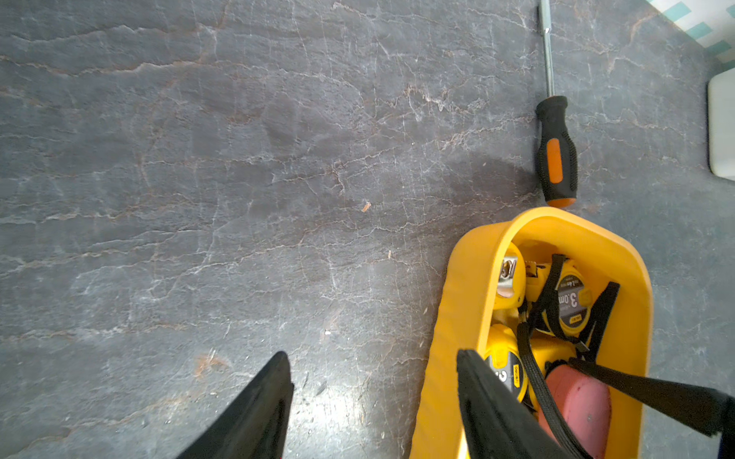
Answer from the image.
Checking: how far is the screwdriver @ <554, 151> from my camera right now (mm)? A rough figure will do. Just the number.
232
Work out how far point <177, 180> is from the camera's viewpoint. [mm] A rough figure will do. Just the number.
157
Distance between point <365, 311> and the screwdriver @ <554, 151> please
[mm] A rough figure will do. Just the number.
213
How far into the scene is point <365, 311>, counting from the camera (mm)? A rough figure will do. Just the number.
192
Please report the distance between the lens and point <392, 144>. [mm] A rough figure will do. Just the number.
206
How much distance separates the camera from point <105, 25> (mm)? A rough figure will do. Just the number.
149
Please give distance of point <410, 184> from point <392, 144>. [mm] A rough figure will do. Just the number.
33
